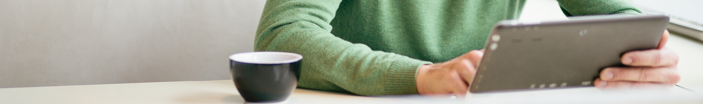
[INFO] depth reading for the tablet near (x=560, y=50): 64.5cm
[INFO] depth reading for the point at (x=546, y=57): 64.7cm
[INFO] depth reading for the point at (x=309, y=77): 88.3cm
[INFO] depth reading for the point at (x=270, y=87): 71.6cm
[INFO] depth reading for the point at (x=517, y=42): 61.6cm
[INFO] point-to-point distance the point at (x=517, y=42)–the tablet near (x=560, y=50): 6.9cm
